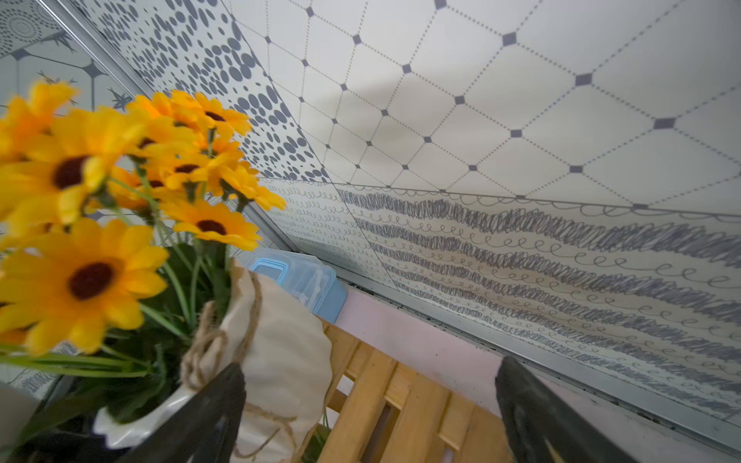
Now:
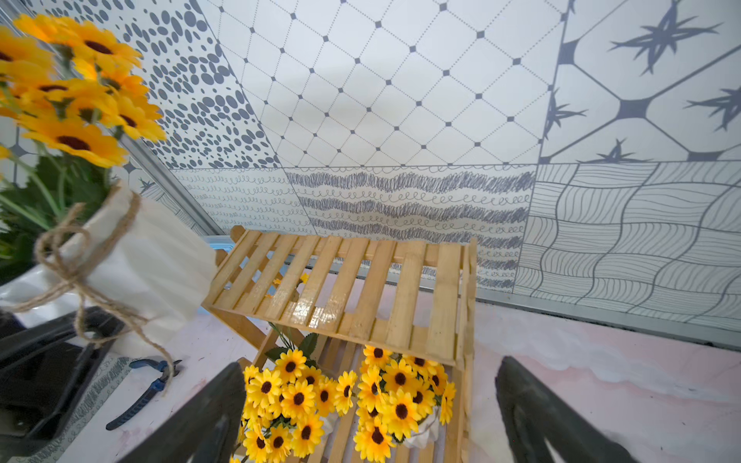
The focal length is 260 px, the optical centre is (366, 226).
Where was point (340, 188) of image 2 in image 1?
[408, 215]
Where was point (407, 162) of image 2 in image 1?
[530, 193]
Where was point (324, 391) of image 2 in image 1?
out of view
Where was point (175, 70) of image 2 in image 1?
[204, 66]
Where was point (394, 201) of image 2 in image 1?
[495, 246]
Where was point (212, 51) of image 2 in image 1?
[230, 36]
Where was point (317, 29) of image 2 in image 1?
out of view
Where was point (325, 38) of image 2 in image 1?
out of view
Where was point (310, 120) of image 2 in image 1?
[361, 123]
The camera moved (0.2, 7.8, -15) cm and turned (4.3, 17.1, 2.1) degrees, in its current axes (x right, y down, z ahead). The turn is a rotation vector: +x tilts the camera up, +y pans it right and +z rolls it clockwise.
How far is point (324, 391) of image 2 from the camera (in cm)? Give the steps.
Same point in image 1: out of view, so can't triangulate
Depth by eye ≈ 31.3 cm
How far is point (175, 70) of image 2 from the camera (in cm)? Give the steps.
Same point in image 1: (204, 66)
Lens distortion: small, but non-square pixels can throw off triangulation
Depth by eye ≈ 43.0 cm
